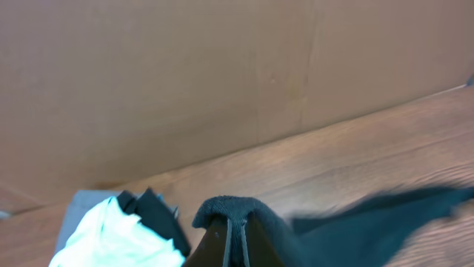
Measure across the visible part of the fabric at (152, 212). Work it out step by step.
Real span ≈ 17.5 cm
Edge pixels: (124, 191), (184, 235)
Span in pixels = sqrt((184 - 124)^2 + (235 - 191)^2) = 74 px
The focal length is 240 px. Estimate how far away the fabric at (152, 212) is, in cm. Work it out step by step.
Depth = focal length * real span / span in pixels = 240 * 17.5 / 74 = 56.8 cm
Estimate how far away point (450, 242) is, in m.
0.534
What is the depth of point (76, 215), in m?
0.537
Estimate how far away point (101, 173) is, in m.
0.659
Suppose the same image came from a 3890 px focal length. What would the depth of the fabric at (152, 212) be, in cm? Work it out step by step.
Depth = focal length * real span / span in pixels = 3890 * 17.5 / 74 = 919.9 cm
